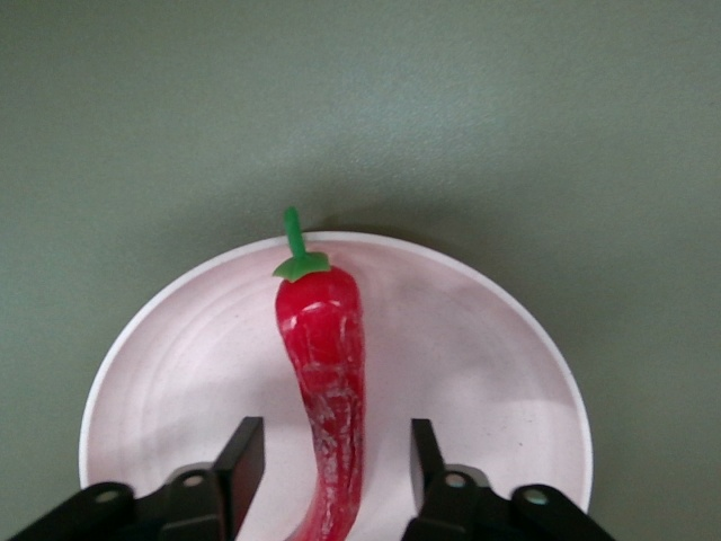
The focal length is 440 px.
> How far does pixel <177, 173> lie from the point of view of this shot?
Approximately 168 mm.
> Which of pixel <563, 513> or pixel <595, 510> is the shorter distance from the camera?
Pixel <563, 513>.
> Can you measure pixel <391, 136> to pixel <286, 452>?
Approximately 136 mm.
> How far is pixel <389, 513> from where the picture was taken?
Approximately 189 mm.
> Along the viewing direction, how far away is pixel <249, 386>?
Approximately 179 mm.
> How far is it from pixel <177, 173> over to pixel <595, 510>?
Approximately 234 mm.
